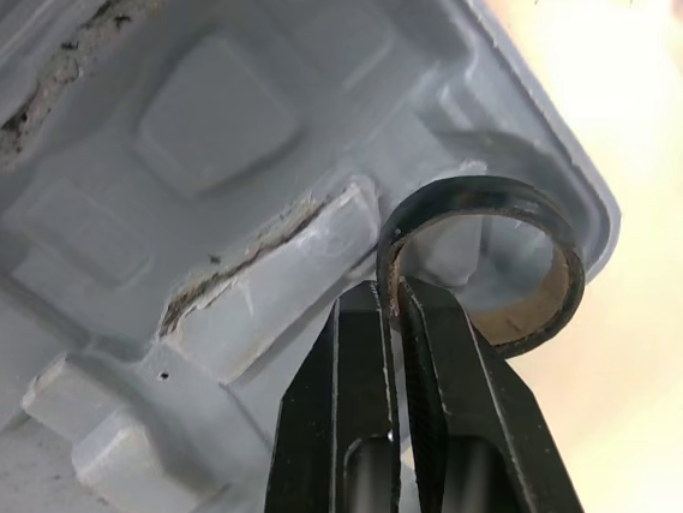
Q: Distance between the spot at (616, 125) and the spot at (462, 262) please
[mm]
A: 55 mm
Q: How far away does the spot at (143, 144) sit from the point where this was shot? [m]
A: 0.098 m
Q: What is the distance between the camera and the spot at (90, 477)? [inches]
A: 4.2 in
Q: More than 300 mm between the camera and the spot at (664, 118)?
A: No
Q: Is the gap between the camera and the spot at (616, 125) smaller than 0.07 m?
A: No
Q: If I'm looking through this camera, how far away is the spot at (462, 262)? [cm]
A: 11.4 cm
